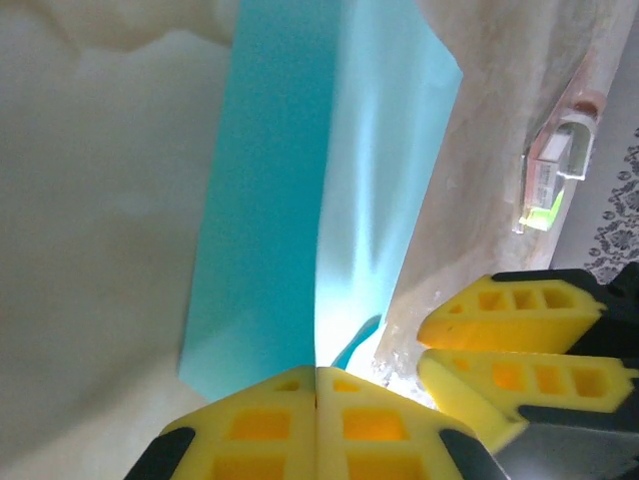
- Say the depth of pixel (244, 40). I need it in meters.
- 0.083m.
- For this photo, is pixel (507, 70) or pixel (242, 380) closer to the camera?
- Pixel (242, 380).
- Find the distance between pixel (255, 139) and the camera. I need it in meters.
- 0.091m.
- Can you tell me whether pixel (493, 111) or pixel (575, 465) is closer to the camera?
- Pixel (575, 465).
